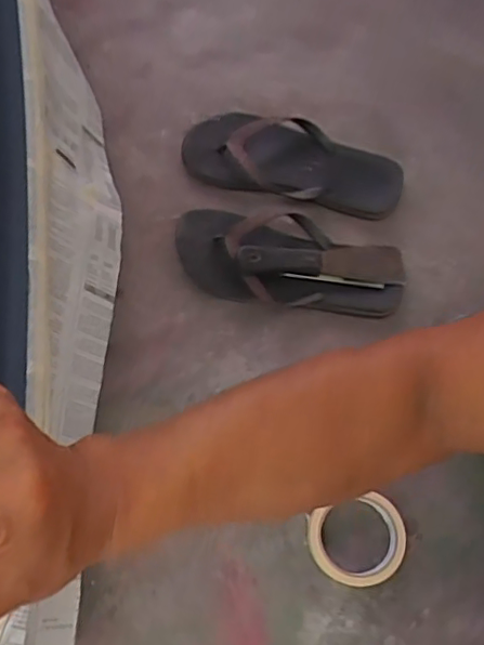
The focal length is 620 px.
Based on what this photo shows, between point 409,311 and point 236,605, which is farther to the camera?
point 409,311

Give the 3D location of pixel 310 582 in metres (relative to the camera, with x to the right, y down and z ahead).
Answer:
(0.072, 0.275, 0.651)

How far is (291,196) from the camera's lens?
773 millimetres

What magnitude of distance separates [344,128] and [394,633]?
62.8 centimetres

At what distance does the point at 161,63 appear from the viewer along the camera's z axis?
0.869 meters

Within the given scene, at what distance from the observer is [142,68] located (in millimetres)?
847

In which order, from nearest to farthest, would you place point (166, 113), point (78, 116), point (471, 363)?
1. point (471, 363)
2. point (78, 116)
3. point (166, 113)

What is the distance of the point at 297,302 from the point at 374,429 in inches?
15.45

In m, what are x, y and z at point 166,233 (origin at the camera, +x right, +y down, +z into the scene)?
(-0.092, -0.108, 0.755)

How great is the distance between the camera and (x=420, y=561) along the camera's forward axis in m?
0.657

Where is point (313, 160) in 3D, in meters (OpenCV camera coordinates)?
(0.089, -0.201, 0.790)

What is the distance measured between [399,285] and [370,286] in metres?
0.033

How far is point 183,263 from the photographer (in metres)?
0.728

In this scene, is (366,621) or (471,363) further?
(366,621)

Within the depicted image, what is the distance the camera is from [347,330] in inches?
28.77

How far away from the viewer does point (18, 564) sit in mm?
243

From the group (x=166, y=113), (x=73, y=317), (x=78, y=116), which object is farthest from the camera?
(x=166, y=113)

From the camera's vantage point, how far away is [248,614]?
0.641 metres

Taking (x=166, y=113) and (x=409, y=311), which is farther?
(x=166, y=113)

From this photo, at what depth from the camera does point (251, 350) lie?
0.713m

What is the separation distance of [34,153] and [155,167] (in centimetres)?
25.7

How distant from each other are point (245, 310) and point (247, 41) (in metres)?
0.400

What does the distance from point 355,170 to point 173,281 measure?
269mm
